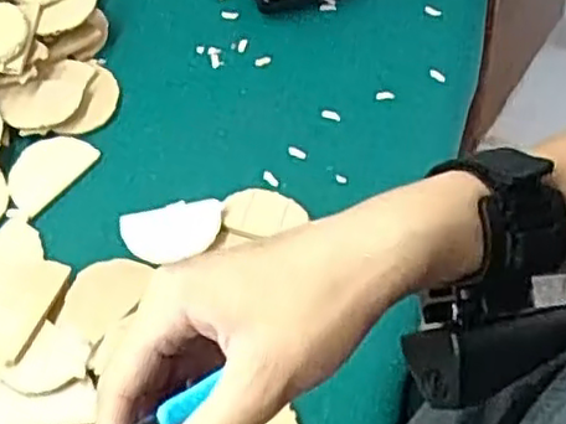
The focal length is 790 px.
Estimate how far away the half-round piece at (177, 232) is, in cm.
55.0
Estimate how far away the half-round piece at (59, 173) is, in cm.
57.3
